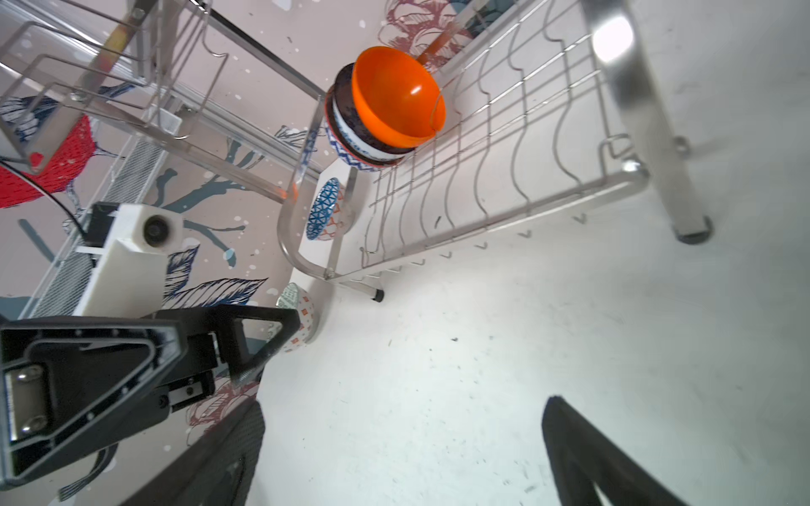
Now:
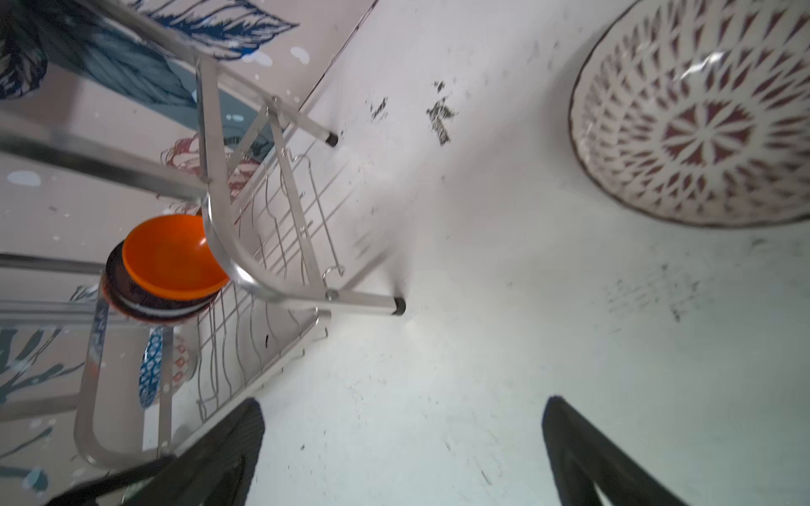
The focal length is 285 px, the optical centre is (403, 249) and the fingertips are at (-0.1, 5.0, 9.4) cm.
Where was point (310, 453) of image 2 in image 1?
[463, 350]
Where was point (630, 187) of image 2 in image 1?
out of view
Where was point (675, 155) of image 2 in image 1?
out of view
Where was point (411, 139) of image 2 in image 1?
out of view
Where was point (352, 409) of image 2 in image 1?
[544, 331]
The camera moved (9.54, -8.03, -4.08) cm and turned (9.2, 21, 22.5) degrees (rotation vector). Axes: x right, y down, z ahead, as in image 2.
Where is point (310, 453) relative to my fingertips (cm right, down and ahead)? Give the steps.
Same point in image 1: (463, 350)
Lens distortion: small
Corrected for the turn = (463, 350) rotated by (-9.2, -21, -22.5) degrees = (405, 388)
Disparity in x = 405 - 310 = 95 px
Pixels from centre = 405 - 403 = 2 px
Depth = (focal length * move right - pixels from centre * move ahead) / disparity = (285 * 9.54 - 2 * (-4.08)) / 95 = (2718.9 - (-8.16)) / 95 = 2727.06 / 95 = 28.7 cm
Right of the camera ≈ -9.4 cm
Down from the camera ≈ 19.3 cm
Offset = (right, down, depth) - fingertips = (-9.4, 19.3, 28.7) - (-0.1, 5.0, 9.4) = (-9.3, 14.3, 19.3) cm
Would closing now pinch that exact spot? no
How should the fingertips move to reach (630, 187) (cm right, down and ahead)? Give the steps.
Same point in image 1: out of view, so can't triangulate
Depth by eye ≈ 15.0 cm
Right of the camera ≈ 12.0 cm
Down from the camera ≈ -3.1 cm
Offset = (right, down, depth) - fingertips = (12.0, -3.1, 15.0) - (-0.1, 5.0, 9.4) = (12.1, -8.1, 5.6) cm
Would closing now pinch that exact spot? no
